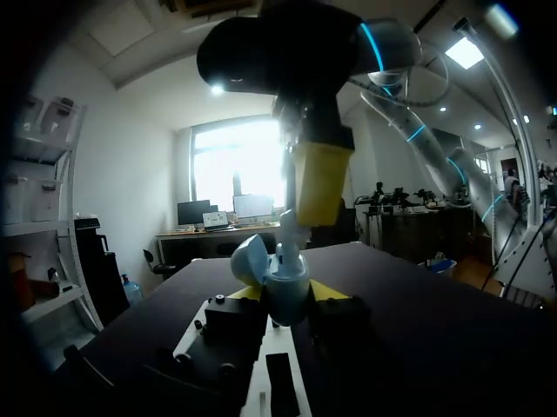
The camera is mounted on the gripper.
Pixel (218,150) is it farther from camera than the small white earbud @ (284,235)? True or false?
true
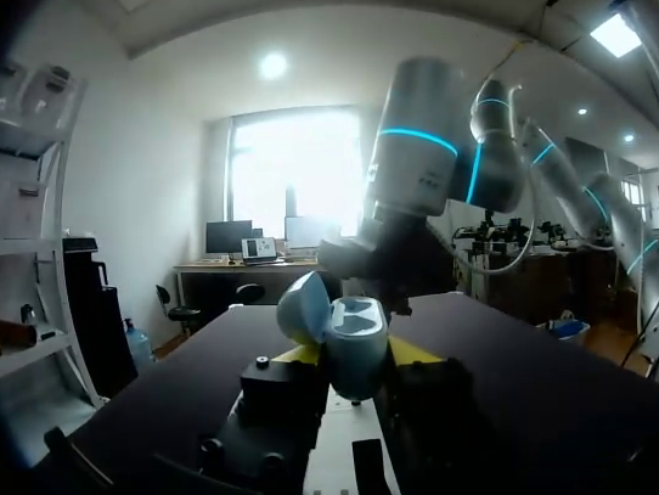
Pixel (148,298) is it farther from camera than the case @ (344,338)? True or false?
true
